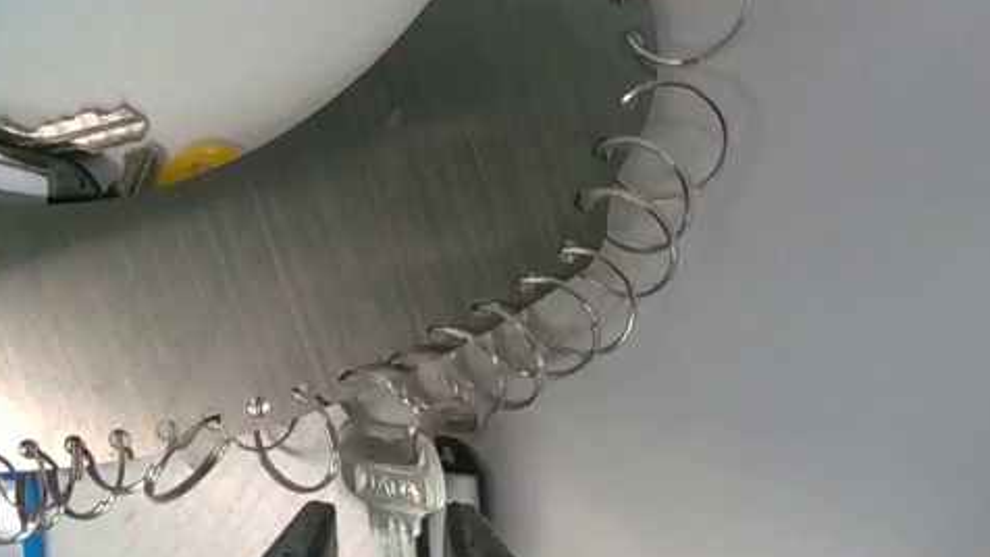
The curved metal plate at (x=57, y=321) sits 3.3 inches from the gripper's fingertips.
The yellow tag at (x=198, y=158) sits 3.1 inches from the gripper's fingertips.
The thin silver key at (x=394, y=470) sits 1.5 inches from the gripper's fingertips.
